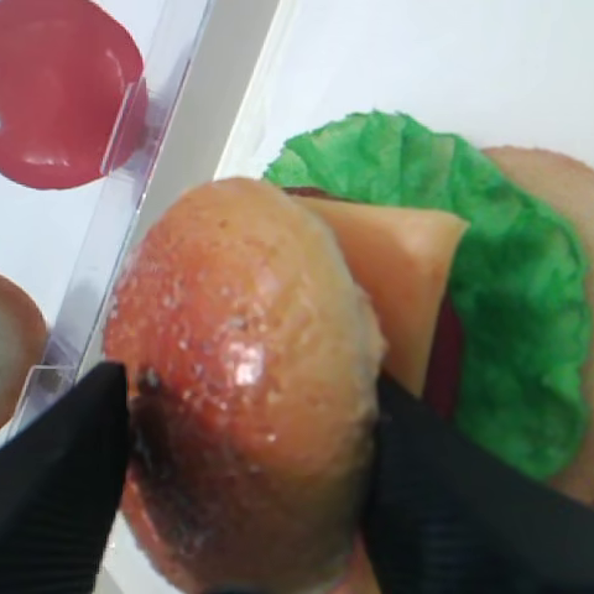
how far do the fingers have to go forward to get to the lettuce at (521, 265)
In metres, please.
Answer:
Estimated 0.024m.
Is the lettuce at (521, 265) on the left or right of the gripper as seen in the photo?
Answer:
Confirmed: right.
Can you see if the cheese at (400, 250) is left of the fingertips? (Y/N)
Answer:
N
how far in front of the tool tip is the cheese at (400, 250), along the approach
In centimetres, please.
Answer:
Estimated 0.8cm.
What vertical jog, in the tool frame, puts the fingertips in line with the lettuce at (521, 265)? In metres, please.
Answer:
It's 0.020m up in the gripper's frame.
